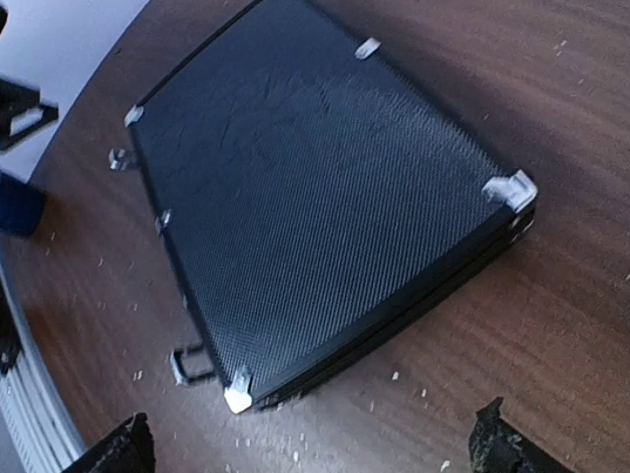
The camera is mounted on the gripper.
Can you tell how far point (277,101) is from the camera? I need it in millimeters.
265
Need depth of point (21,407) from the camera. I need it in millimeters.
399
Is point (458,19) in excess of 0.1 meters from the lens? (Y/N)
Y
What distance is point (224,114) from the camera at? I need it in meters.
0.285
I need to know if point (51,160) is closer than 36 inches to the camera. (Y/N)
Y
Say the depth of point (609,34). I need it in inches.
9.1
